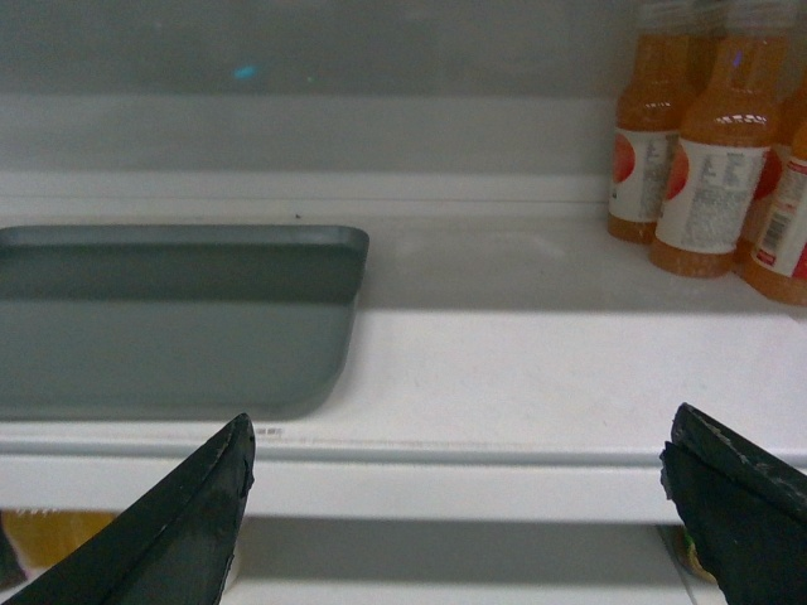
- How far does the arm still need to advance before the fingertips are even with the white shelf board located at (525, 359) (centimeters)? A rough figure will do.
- 19 centimeters.
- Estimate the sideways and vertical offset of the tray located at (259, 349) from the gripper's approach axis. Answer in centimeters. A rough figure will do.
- Left 11 centimeters, then down 11 centimeters.
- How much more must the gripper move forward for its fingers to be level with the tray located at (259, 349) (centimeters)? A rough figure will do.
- 19 centimeters.
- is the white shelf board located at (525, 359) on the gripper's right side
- Yes.
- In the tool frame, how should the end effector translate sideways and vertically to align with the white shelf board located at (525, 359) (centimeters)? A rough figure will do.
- Right 6 centimeters, then down 12 centimeters.
